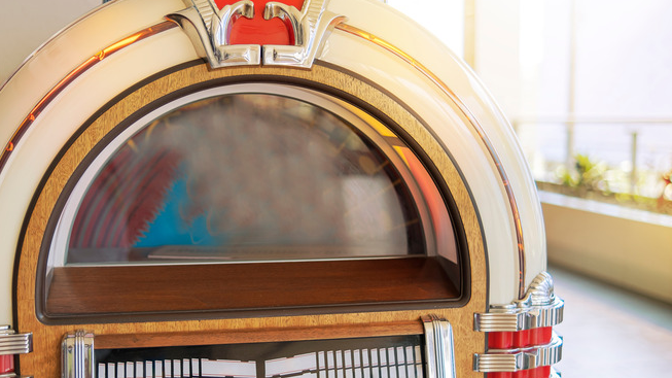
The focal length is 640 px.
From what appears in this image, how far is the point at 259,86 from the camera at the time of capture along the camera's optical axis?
4.31ft

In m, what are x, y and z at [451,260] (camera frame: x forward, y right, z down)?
(1.36, 0.24, 0.15)

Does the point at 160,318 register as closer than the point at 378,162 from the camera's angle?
Yes

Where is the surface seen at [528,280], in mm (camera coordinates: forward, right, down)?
(1214, 360, 171)

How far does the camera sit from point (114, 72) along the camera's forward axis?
108cm

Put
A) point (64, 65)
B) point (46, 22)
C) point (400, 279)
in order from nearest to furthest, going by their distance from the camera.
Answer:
point (64, 65), point (400, 279), point (46, 22)

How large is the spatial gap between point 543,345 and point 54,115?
98cm

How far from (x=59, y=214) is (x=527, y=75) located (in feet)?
22.4

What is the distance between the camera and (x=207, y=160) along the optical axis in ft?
5.06

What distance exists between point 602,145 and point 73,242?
189 inches

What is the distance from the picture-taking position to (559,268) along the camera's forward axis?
17.0 ft

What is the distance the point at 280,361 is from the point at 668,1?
5918 millimetres

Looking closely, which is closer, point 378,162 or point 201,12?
point 201,12

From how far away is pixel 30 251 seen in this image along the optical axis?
1063 millimetres

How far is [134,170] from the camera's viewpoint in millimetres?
1490

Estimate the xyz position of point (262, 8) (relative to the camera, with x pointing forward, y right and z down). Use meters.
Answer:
(1.16, -0.13, -0.33)

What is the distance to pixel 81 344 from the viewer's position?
1.07 metres

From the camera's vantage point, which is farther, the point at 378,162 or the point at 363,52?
the point at 378,162

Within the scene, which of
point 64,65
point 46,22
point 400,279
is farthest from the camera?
point 46,22

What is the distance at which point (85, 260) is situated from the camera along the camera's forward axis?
1461 millimetres

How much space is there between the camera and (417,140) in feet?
3.88

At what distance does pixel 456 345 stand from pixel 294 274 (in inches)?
15.3

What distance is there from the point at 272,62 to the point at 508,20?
579cm
